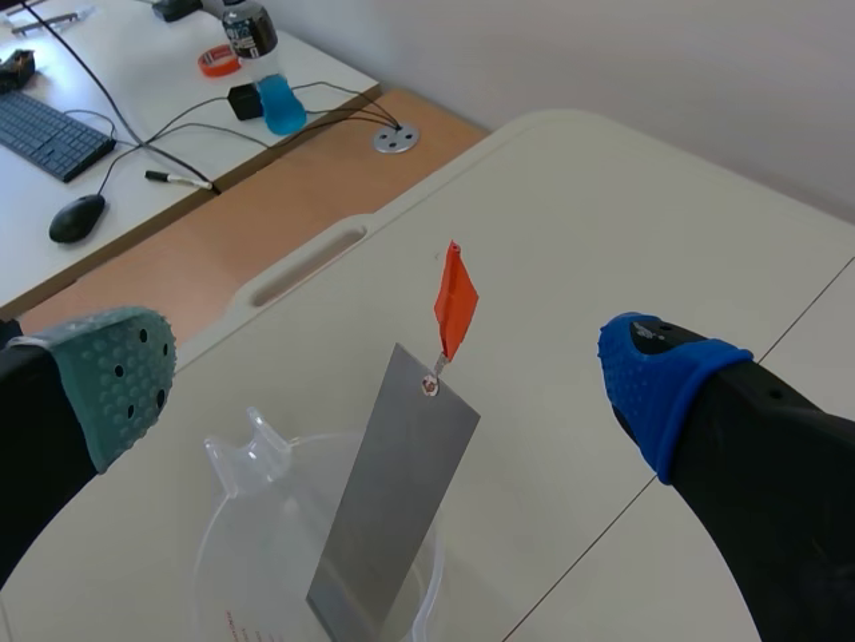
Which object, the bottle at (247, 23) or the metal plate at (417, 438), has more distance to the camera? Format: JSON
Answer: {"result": "bottle"}
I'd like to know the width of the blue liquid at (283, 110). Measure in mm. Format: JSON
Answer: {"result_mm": 60}
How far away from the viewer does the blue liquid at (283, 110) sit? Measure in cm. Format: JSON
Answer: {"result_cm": 86.2}
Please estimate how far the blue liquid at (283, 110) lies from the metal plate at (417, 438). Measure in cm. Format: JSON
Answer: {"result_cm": 81.9}
